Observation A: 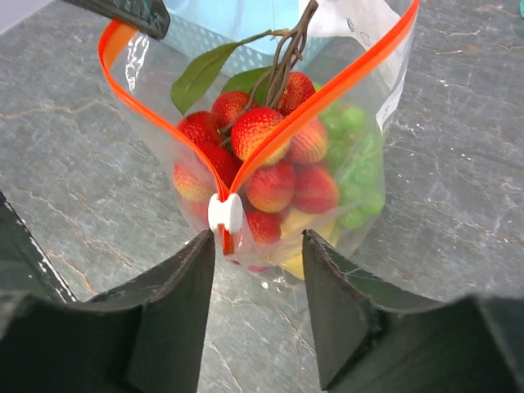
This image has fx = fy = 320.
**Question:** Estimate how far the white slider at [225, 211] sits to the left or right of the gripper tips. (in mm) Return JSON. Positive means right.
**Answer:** {"right_mm": -14}

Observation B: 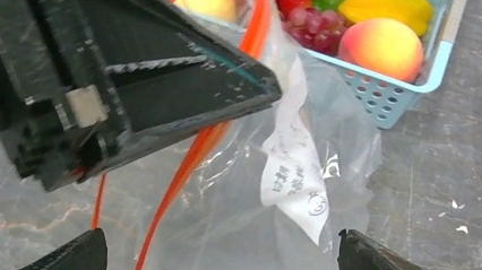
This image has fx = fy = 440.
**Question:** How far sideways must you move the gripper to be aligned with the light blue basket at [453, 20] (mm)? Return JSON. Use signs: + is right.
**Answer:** {"right_mm": 213}

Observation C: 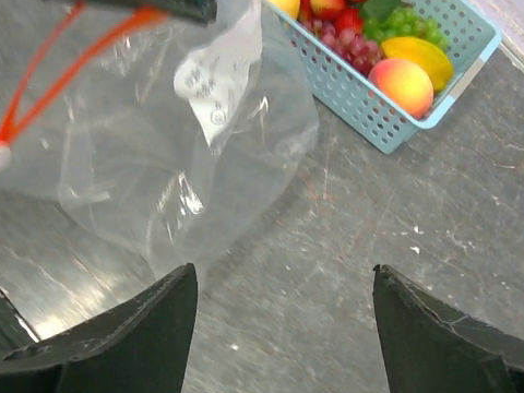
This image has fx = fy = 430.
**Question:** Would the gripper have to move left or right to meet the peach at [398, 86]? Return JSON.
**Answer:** {"estimate": "right"}

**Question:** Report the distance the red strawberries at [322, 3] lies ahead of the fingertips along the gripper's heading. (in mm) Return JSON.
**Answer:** {"estimate_mm": 435}

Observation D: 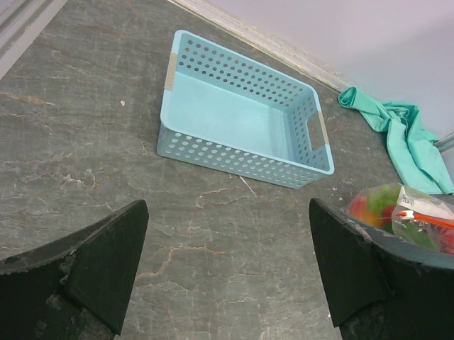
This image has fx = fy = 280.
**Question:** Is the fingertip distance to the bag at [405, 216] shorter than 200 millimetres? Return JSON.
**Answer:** {"estimate": false}

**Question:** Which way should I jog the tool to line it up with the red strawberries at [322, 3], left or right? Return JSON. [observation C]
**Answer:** {"estimate": "right"}

